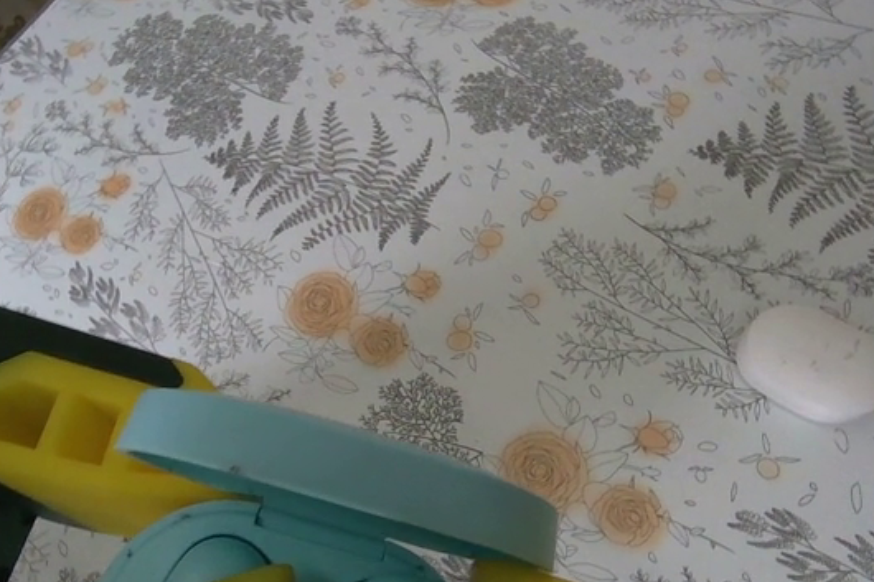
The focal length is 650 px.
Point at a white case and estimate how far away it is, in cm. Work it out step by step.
Pixel: (820, 361)
Edges: (793, 412), (840, 318)
Apparent size = sqrt((840 - 793)^2 + (412 - 318)^2) = 105 px
Physical size: about 4.5 cm
Distance from the camera = focal length * physical size / apparent size = 650 * 4.5 / 105 = 27.9 cm
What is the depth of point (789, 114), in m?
0.342
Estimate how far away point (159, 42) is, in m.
0.464
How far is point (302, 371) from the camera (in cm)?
34.8
